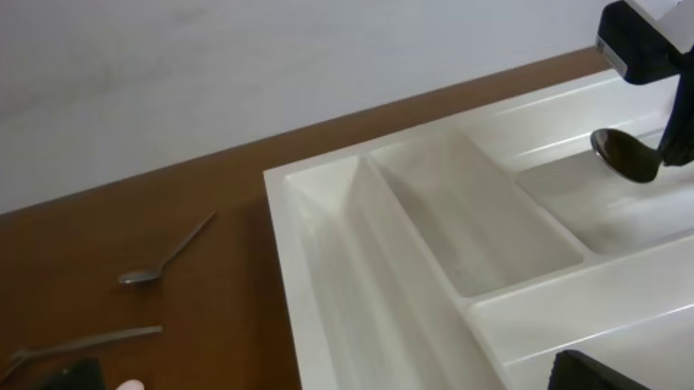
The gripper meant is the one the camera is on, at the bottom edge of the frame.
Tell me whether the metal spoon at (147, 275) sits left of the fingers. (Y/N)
Y.
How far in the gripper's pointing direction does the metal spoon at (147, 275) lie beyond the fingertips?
28.3cm.
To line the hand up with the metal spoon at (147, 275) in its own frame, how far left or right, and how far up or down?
16.6cm left and 16.5cm down.
